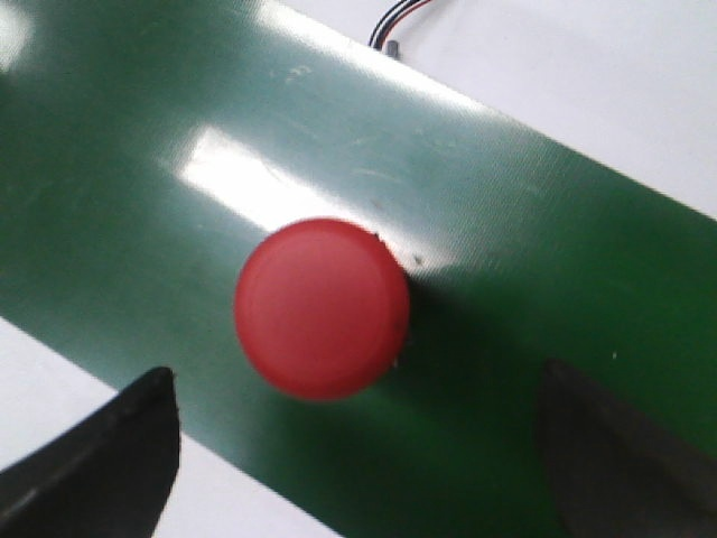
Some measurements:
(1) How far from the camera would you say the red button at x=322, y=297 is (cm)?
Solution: 11.6
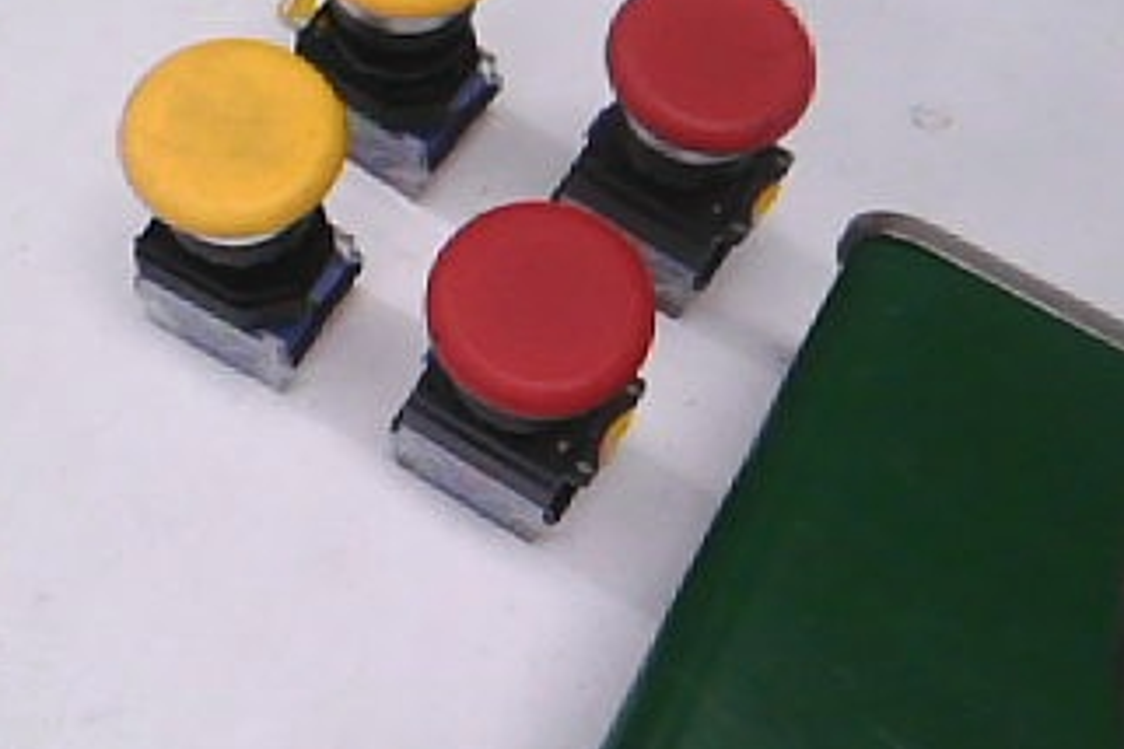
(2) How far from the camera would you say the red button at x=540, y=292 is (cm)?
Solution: 28.0
